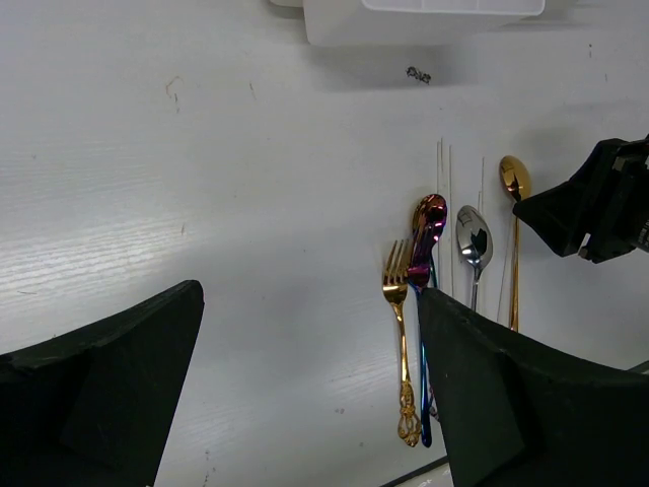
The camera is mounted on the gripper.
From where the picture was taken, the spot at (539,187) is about 459 millimeters away.
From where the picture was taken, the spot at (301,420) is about 350 millimeters away.
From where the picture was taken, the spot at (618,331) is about 496 millimeters away.
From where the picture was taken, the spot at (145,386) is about 103 millimeters away.
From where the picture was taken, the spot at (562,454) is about 62 millimeters away.
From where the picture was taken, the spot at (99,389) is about 83 millimeters away.
